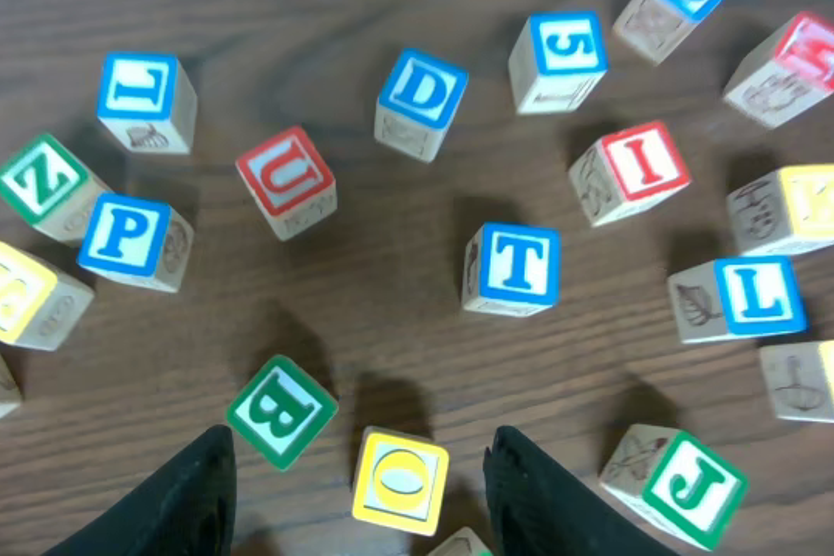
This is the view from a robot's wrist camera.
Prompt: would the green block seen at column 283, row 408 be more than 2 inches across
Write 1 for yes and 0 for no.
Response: 0

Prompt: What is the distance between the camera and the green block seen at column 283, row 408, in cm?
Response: 17.8 centimetres.

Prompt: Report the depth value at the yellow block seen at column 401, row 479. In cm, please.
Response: 17.3 centimetres.

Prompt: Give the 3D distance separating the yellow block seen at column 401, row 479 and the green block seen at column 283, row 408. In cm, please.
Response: 4.8 centimetres.

